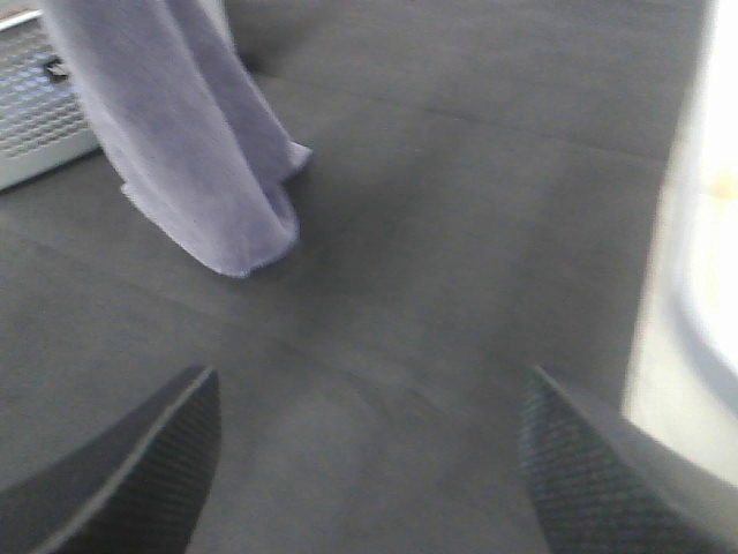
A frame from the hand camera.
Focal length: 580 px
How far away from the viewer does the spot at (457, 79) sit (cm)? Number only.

59.1

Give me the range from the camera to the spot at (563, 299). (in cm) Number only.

40.7

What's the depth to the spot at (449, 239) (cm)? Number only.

45.4

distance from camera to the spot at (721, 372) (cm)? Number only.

16.1

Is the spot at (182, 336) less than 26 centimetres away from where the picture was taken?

no

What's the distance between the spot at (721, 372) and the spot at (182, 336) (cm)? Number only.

34.8

